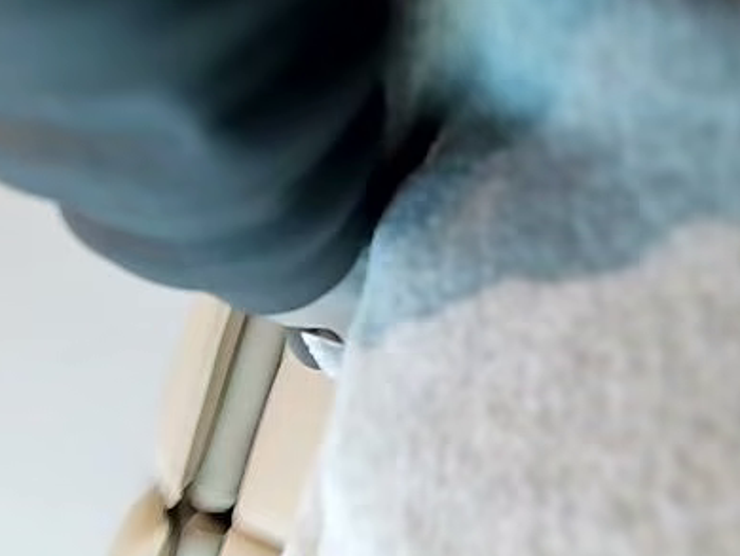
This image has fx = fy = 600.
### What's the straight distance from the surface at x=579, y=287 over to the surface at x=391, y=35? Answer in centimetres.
4.2cm

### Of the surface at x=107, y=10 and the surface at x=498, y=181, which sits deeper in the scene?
The surface at x=498, y=181

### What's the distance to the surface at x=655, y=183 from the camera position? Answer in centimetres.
8.1cm

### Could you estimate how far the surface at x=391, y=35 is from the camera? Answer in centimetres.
7.9cm

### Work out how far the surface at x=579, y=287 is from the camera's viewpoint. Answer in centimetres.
8.4cm

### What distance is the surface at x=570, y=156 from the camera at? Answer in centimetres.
8.7cm

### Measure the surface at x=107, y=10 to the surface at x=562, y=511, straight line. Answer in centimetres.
7.6cm

